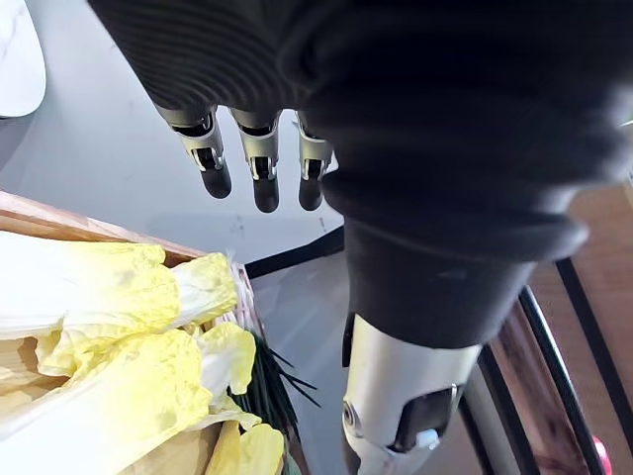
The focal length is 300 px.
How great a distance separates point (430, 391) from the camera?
0.248ft

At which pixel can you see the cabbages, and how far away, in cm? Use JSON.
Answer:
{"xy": [109, 326], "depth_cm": 22.2}

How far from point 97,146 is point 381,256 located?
92.9cm

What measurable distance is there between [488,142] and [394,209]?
0.065ft

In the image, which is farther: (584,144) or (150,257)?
(150,257)

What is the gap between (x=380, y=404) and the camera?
82mm

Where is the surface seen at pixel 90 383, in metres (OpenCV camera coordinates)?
(-0.149, 0.086, 0.191)

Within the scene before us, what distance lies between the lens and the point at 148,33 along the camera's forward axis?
0.213 feet

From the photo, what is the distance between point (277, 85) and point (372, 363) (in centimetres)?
7.3

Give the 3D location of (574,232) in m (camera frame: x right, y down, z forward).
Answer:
(0.050, -0.003, 0.060)

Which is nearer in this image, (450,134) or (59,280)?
(450,134)

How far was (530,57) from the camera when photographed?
43 mm

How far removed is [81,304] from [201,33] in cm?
22.4

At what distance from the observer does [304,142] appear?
14.8 cm

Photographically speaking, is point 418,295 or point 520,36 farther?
point 418,295

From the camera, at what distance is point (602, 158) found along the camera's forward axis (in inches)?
2.06

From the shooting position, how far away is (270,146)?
157 millimetres

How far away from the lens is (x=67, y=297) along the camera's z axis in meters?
0.205
